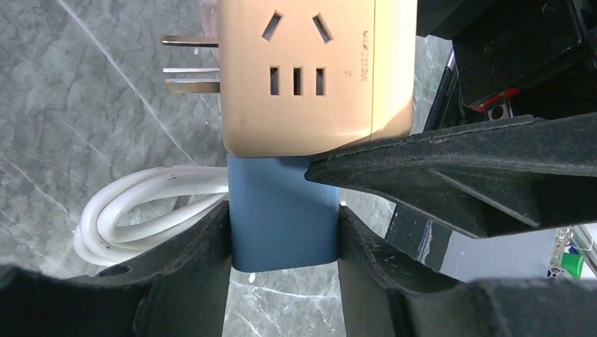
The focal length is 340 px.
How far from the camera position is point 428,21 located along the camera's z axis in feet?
0.484

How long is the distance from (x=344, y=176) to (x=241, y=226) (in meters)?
0.042

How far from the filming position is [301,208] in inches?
4.75

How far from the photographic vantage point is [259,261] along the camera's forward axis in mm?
121

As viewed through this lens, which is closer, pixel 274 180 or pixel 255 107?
pixel 255 107

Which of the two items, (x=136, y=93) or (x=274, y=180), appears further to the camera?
(x=136, y=93)

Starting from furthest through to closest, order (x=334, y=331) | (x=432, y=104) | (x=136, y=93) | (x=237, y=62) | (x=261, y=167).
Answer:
(x=432, y=104) > (x=334, y=331) > (x=136, y=93) > (x=261, y=167) > (x=237, y=62)

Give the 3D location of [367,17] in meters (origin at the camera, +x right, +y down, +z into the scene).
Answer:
(0.019, -0.042, 0.092)

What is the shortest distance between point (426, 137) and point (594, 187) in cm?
5.3

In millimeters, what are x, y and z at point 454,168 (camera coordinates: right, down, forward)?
(47, 0, 99)

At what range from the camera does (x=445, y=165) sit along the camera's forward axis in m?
0.095

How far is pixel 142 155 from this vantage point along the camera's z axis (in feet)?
0.692

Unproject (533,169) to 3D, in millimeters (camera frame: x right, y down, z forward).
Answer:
(59, 0, 82)

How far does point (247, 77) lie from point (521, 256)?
64.5 centimetres

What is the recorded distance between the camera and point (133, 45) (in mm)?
205

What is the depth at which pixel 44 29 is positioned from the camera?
0.589ft

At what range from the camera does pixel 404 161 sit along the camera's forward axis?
0.093 m

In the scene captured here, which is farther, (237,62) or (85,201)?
(85,201)

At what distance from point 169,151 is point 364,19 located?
0.168 meters

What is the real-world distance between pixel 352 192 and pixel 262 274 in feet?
0.379

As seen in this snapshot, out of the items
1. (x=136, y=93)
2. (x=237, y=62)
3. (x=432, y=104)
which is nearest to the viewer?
(x=237, y=62)

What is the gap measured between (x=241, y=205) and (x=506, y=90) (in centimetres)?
11.7

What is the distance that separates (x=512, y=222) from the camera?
11.9cm
